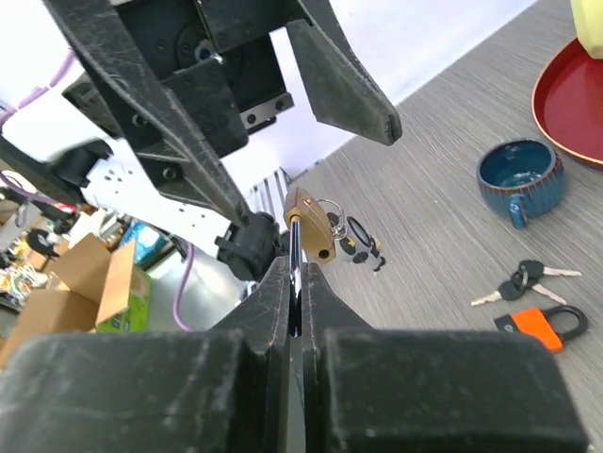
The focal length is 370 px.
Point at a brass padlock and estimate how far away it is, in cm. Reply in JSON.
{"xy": [315, 226], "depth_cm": 16.1}
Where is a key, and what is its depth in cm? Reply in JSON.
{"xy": [507, 292], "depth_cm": 38.7}
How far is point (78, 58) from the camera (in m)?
0.151
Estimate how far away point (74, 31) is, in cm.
14.3
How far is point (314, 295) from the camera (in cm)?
10.3
